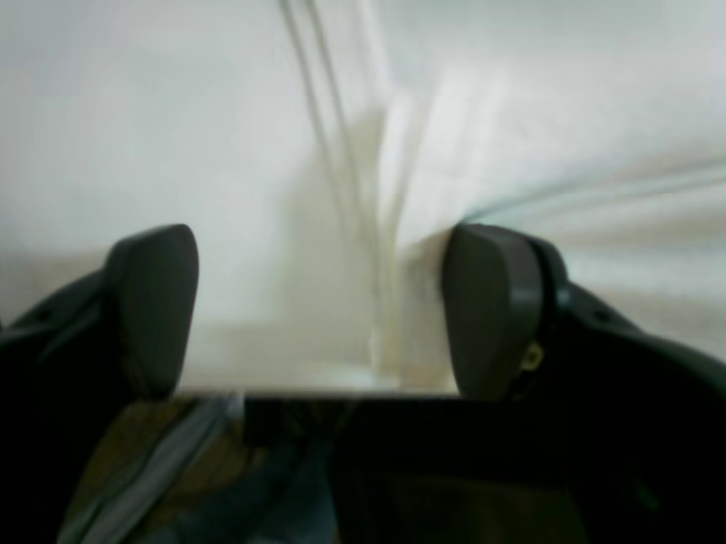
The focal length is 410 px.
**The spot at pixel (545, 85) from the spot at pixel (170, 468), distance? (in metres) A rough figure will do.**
0.63

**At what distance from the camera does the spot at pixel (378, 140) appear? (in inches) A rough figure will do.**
6

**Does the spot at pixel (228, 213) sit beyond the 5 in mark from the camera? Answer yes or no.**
Yes.

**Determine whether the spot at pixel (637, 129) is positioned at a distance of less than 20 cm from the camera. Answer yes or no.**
Yes.

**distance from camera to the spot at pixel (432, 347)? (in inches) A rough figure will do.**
6

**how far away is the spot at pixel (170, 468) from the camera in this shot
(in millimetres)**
555

